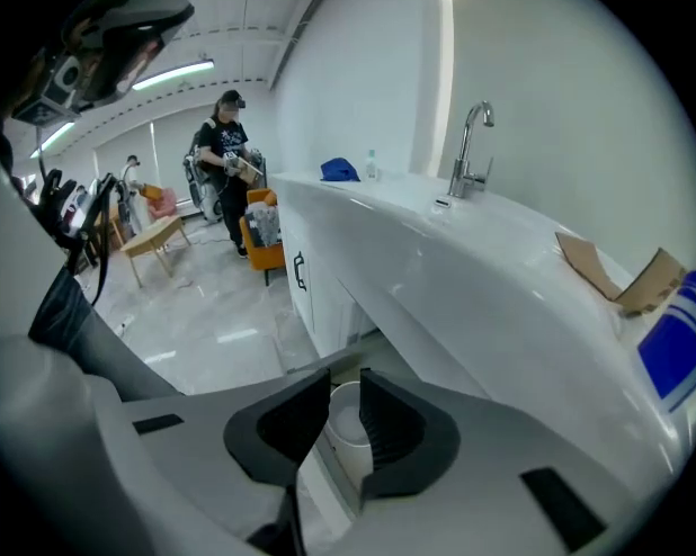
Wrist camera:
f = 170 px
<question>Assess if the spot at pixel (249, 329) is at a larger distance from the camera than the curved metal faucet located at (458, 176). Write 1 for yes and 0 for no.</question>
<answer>1</answer>
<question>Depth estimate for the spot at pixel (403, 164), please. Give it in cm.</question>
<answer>61 cm</answer>
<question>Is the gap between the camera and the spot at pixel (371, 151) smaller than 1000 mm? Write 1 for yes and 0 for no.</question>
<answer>1</answer>
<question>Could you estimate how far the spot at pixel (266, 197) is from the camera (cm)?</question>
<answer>198 cm</answer>
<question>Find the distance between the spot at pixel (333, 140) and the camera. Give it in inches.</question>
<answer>39 in</answer>
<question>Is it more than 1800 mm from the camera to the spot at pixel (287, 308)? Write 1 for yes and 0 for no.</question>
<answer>0</answer>
